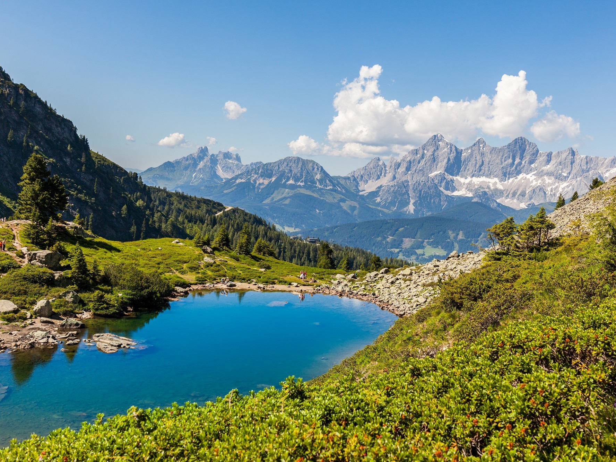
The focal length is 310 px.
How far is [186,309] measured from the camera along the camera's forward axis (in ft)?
180

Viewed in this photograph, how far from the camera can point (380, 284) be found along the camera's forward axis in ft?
243

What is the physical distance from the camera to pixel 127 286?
51423 mm

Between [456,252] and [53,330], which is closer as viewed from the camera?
[53,330]

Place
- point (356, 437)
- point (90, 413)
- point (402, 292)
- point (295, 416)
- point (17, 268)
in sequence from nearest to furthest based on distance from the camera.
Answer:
point (356, 437)
point (295, 416)
point (90, 413)
point (17, 268)
point (402, 292)

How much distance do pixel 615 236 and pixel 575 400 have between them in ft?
75.4

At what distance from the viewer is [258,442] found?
352 inches

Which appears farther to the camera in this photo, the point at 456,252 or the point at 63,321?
the point at 456,252

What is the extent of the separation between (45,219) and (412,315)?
69021mm

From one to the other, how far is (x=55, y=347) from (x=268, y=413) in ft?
110

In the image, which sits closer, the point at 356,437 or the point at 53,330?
the point at 356,437

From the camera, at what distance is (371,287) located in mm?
73950

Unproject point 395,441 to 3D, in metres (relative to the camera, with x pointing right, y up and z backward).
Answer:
(2.46, -5.91, -8.68)

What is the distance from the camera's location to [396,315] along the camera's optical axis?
5446 centimetres

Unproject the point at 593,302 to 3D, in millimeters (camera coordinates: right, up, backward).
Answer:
(14795, -3691, -15714)

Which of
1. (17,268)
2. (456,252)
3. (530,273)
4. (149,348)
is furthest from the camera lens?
(456,252)

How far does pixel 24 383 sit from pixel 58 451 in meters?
23.4

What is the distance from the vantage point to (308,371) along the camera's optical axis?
32214 millimetres

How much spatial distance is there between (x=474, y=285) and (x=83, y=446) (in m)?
28.1

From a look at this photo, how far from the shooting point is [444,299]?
28481 mm

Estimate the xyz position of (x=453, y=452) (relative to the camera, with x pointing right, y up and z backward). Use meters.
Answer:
(3.64, -5.52, -7.65)

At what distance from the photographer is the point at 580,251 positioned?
2992 centimetres

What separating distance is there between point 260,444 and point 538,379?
338 inches
